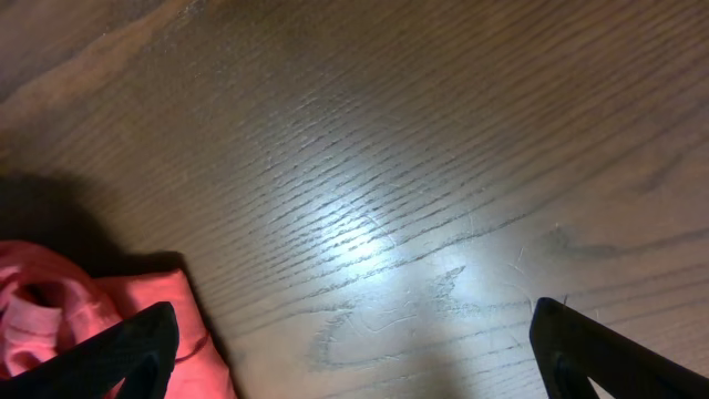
In the gripper's forward direction, the gap from the tips to the cloth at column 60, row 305 measures 3.0 inches.
The cloth is positioned to the gripper's left.
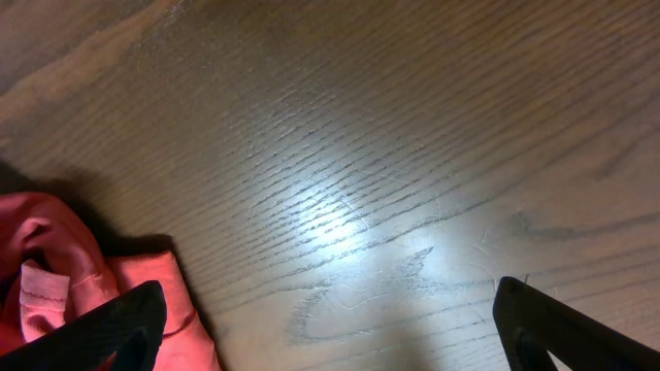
In the gripper's forward direction, the gap from the tips to the cloth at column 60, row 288 measures 2.9 inches.
The cloth is positioned to the gripper's left.
